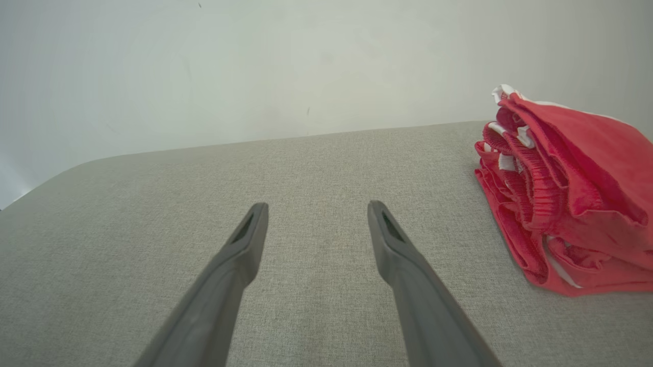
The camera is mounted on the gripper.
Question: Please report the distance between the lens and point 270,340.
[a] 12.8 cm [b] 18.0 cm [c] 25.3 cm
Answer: b

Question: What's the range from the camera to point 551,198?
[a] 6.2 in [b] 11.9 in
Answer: a

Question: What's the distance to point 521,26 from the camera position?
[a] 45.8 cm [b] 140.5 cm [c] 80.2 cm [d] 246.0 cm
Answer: a

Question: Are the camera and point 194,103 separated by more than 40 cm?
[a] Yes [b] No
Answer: a

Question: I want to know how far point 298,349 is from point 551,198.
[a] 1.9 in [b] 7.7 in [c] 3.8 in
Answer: b

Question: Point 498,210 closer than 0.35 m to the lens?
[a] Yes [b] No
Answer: a

